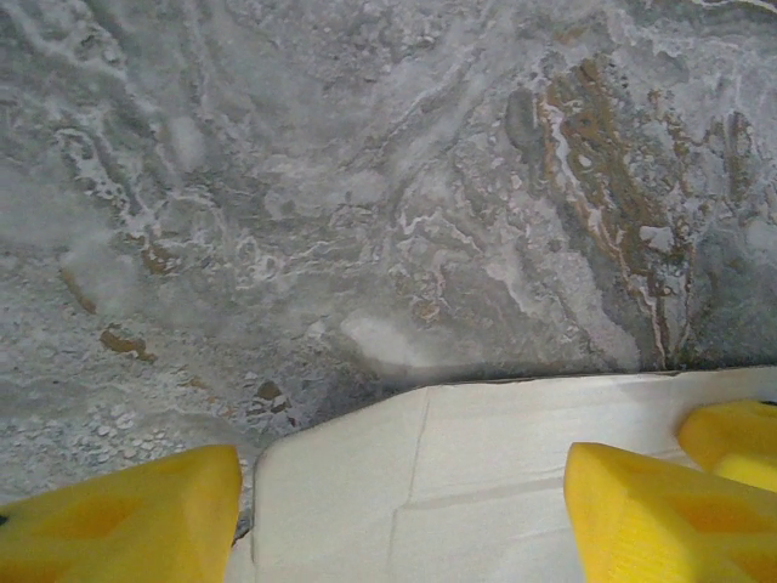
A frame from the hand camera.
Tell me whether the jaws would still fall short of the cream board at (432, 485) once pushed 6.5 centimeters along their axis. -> No
